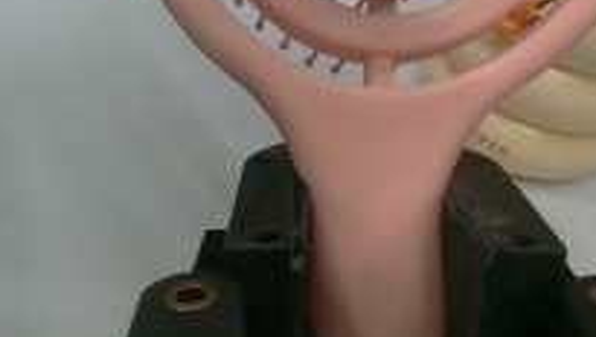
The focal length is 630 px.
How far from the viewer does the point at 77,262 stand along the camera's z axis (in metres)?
0.23

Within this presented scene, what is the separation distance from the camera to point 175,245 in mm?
243

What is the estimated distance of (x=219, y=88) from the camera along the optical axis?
30.0cm

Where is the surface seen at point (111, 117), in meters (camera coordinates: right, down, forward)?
(-0.082, -0.022, 0.280)

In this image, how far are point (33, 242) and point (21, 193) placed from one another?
0.96 inches

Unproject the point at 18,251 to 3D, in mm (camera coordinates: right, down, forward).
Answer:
(-102, 30, 233)

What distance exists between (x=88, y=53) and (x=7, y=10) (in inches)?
2.05

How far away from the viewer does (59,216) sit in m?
0.24

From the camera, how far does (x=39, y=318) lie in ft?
0.71

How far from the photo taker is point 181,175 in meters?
0.27

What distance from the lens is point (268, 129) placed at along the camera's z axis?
28.9cm

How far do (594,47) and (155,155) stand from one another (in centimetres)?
17.7

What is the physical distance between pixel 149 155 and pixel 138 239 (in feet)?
0.14

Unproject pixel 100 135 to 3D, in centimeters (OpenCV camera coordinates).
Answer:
(-8.5, -1.4, 27.3)

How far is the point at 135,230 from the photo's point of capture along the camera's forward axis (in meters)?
0.24

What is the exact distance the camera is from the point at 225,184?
26.5 centimetres

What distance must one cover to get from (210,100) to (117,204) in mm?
71
